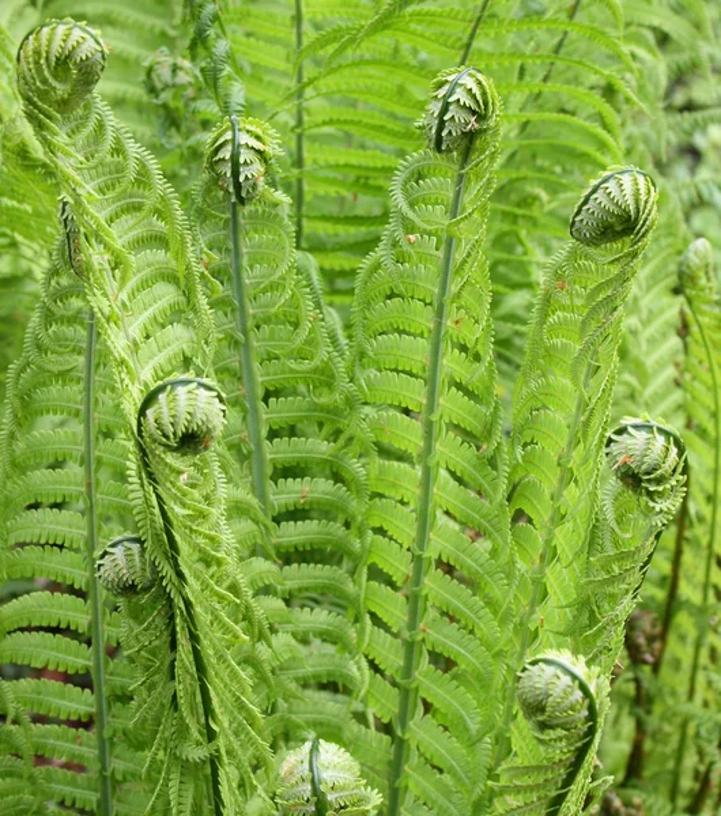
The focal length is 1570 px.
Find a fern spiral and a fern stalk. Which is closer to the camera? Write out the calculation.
Fern spiral: pixel (649, 464), depth ≈ 61.4 cm
Fern stalk: pixel (712, 531), depth ≈ 97.8 cm
Compare the depths: 61.4 < 97.8
Closer: fern spiral
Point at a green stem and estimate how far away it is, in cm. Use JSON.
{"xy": [425, 498], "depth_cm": 71.9}
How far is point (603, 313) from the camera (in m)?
0.66
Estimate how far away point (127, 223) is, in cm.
66.3
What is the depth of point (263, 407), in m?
0.74
